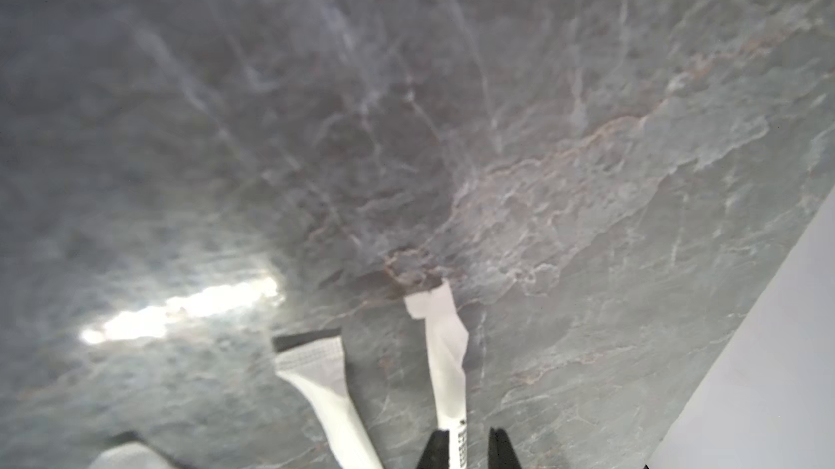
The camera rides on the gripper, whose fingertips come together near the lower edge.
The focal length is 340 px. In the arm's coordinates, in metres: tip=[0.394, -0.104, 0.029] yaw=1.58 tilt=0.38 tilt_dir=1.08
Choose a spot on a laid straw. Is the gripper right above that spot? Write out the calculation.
Laid straw: pixel (446, 364)
Where the gripper would land: (454, 412)
Offset right in the picture ≈ -0.003 m
Offset up in the picture ≈ 0.022 m
Picture right, in the arm's axes = (cos(yaw), sin(yaw)) = (cos(1.58), sin(1.58)) = (-0.009, 1.000)
Picture up, in the arm's axes = (-sin(yaw), cos(yaw)) = (-1.000, -0.009)
Move = offset right × picture right + offset up × picture up = -0.003 × (-0.009, 1.000) + 0.022 × (-1.000, -0.009) = (-0.022, -0.003) m
Goal = tip + move = (0.394, -0.104) + (-0.022, -0.003) = (0.372, -0.107) m
Length of the move = √((-0.022)² + (-0.003)²) = 0.022 m
Lined up (within 0.02 m)? 0.022 ≥ 0.02, so no
